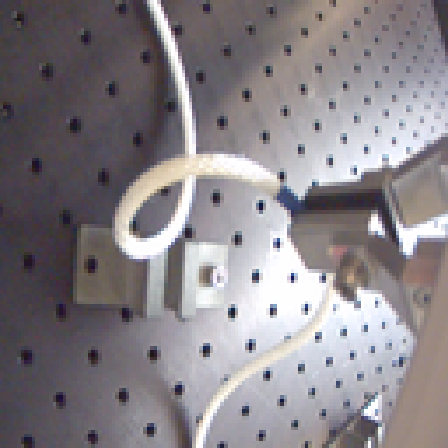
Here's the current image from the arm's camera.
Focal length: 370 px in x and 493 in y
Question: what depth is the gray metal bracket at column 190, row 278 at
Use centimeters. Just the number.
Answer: 17.7

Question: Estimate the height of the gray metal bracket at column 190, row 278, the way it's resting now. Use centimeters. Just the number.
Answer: 2.9

